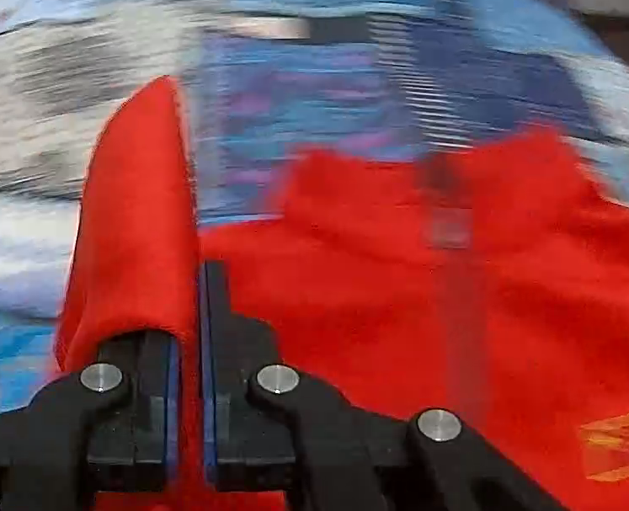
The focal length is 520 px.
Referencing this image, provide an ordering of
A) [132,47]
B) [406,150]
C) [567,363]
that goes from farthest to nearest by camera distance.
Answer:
[132,47] → [406,150] → [567,363]

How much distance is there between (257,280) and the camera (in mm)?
314

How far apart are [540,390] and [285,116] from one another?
1.038 ft

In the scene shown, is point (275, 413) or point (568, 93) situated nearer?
point (275, 413)

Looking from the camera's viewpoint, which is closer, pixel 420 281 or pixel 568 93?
pixel 420 281

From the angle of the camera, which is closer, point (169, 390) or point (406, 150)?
point (169, 390)

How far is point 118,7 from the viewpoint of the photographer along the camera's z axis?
460 millimetres

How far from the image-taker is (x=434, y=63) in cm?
48.6

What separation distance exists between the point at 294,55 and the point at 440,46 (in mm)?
164

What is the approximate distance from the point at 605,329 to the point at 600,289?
2.8 centimetres

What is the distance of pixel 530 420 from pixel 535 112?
281 mm

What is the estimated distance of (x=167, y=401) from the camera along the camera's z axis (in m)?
0.076

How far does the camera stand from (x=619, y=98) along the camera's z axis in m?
0.481

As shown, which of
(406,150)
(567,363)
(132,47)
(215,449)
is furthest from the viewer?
(132,47)

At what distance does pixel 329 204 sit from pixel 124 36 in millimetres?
289

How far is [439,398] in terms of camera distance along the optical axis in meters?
0.301

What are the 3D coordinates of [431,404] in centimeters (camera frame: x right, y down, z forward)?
(7.3, 9.1, 30.1)

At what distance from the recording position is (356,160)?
0.351 m

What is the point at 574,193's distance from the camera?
332mm

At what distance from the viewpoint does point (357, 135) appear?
16.05 inches

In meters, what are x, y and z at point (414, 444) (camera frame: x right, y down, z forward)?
(0.016, 0.029, 0.074)

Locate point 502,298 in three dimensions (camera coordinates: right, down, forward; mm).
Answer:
(120, 31, 315)
